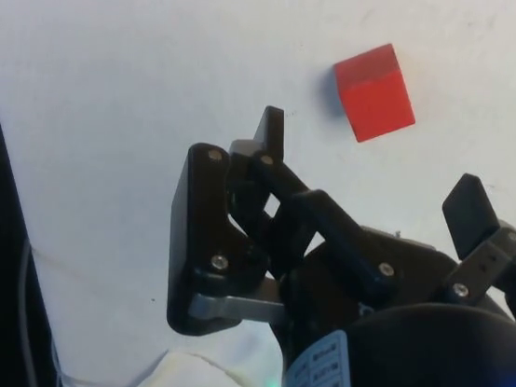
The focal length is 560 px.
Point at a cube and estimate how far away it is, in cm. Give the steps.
Pixel: (373, 91)
Edge pixels: (360, 54), (387, 132)
Span in pixels = sqrt((387 - 360)^2 + (132 - 54)^2) = 83 px
Physical span ≈ 6.8 cm
Distance from the camera = focal length * physical span / span in pixels = 560 * 6.8 / 83 = 45.9 cm
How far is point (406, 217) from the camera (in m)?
0.574
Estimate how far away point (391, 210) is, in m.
0.568
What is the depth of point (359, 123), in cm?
45.0
